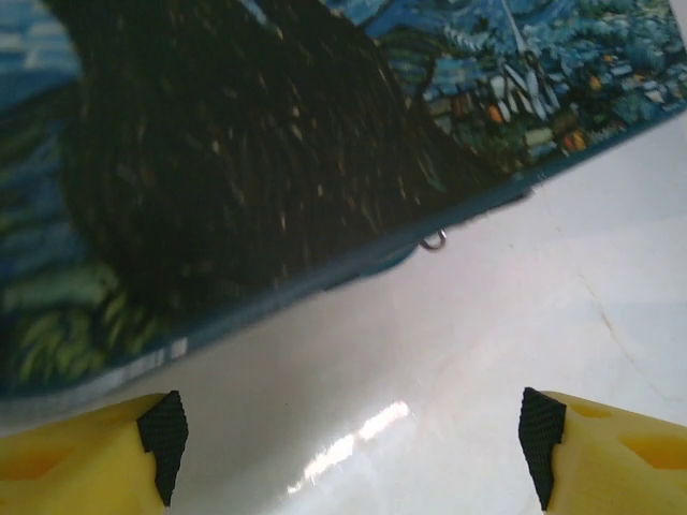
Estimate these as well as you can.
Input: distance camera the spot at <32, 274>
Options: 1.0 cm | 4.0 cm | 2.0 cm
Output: 4.0 cm
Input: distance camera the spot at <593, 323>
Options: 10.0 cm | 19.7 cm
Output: 19.7 cm
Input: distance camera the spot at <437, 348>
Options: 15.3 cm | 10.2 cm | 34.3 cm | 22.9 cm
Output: 15.3 cm
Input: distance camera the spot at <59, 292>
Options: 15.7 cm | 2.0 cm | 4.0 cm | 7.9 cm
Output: 4.0 cm
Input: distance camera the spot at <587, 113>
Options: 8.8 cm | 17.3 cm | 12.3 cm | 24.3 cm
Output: 8.8 cm
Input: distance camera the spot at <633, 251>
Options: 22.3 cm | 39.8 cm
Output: 22.3 cm
